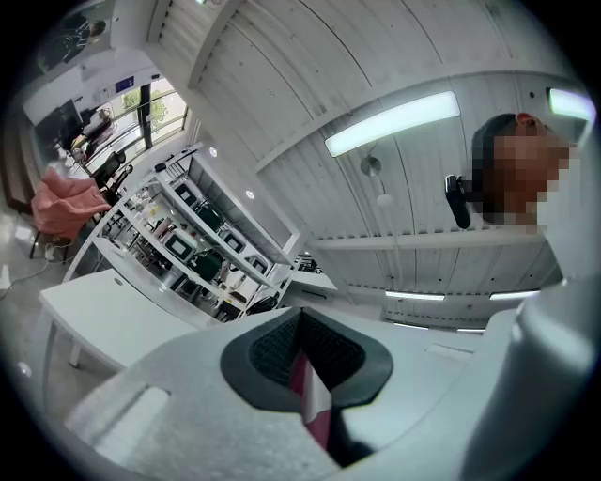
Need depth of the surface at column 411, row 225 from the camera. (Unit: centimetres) About 178.9 cm.
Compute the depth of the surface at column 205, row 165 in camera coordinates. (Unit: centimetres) About 124.8 cm.
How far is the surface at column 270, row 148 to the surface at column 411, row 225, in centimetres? About 244.0 cm.
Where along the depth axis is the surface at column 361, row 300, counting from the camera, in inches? About 173.0 in.
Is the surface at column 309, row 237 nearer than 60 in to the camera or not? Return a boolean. False
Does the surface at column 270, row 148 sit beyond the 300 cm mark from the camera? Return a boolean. False
